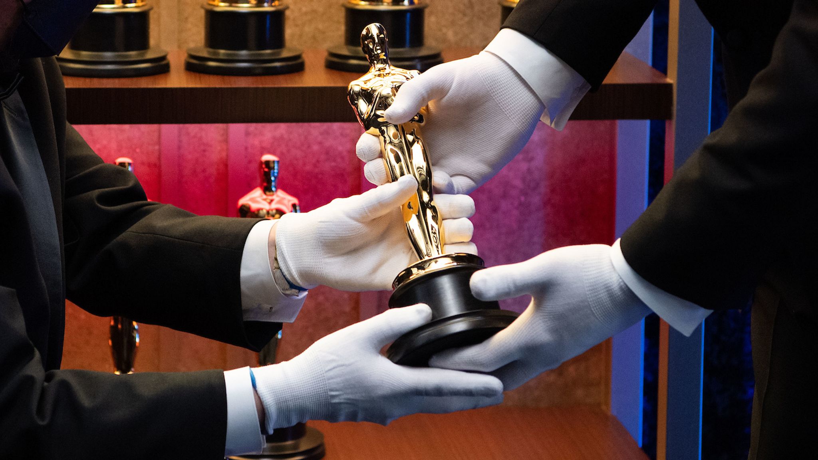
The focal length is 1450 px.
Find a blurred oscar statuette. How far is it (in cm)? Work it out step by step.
Pixel: (421, 223)
Opposite edges: (367, 26), (455, 345)
Apparent size = √((455 − 367)² + (345 − 26)²) = 331 px
Physical size ≈ 32.6 cm
Depth = focal length × physical size / apparent size = 1450 × 32.6 / 331 = 142.8 cm
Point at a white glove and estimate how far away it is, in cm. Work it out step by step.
Pixel: (366, 378)
Opposite edges: (258, 383), (496, 378)
Apparent size = √((496 − 258)² + (383 − 378)²) = 238 px
Physical size ≈ 22.3 cm
Depth = focal length × physical size / apparent size = 1450 × 22.3 / 238 = 135.9 cm
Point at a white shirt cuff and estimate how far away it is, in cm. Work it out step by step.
Pixel: (541, 74)
Opposite edges: (500, 30), (574, 108)
Apparent size = √((574 − 500)² + (108 − 30)²) = 108 px
Physical size ≈ 11.7 cm
Depth = focal length × physical size / apparent size = 1450 × 11.7 / 108 = 157.1 cm
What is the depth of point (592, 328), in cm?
133.5
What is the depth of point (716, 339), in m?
2.049
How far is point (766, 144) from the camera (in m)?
1.239
